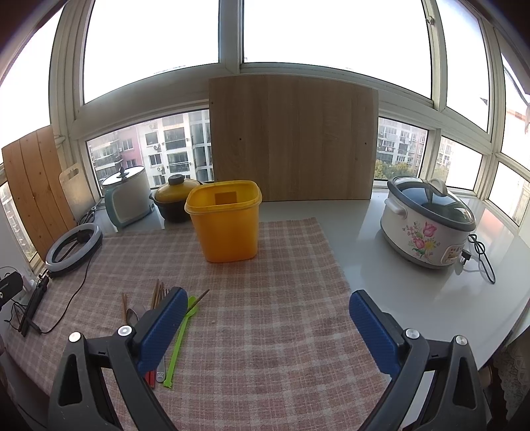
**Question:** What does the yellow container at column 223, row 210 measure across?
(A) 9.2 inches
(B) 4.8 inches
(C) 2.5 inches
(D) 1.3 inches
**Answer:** (B)

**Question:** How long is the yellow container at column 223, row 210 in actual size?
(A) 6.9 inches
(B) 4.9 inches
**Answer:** (A)

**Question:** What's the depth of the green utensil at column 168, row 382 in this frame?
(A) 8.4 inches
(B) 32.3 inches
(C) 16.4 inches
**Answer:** (A)

